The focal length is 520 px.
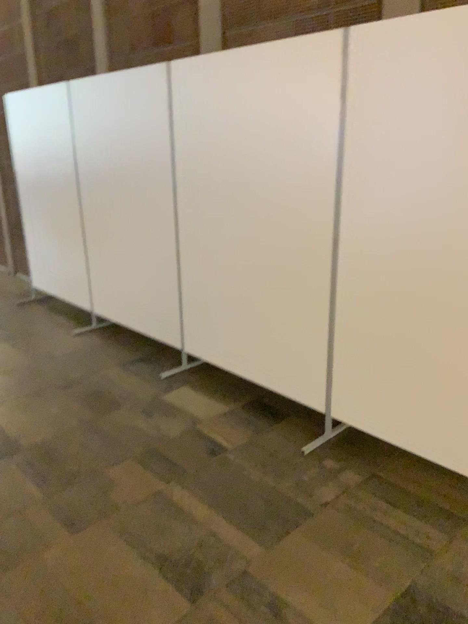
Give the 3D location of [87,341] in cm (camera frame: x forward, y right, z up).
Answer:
(414, -117, -25)

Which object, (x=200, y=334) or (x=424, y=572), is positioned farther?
(x=200, y=334)

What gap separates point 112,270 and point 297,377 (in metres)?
1.87

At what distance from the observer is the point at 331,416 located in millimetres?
2686

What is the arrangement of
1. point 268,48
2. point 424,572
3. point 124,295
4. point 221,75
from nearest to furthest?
point 424,572 < point 268,48 < point 221,75 < point 124,295

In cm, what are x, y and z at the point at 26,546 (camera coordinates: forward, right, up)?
(206, -82, -93)

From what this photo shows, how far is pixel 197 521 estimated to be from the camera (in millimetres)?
2174

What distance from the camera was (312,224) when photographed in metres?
2.50

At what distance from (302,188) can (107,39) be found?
225cm

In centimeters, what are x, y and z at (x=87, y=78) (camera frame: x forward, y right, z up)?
(368, -104, 164)

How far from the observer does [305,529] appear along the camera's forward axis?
83.7 inches

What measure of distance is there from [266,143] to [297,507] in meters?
1.72

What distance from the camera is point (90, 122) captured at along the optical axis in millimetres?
3740

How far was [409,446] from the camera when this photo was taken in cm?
236

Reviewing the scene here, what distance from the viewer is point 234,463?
256 centimetres

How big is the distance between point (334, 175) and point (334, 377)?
981mm

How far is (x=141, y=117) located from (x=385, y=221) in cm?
184

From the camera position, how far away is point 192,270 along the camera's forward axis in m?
3.27

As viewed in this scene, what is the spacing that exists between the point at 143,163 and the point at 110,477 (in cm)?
196

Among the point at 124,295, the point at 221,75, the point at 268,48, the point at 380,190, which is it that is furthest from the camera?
the point at 124,295

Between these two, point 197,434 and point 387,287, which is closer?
point 387,287

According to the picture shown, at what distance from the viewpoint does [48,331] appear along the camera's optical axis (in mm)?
4379
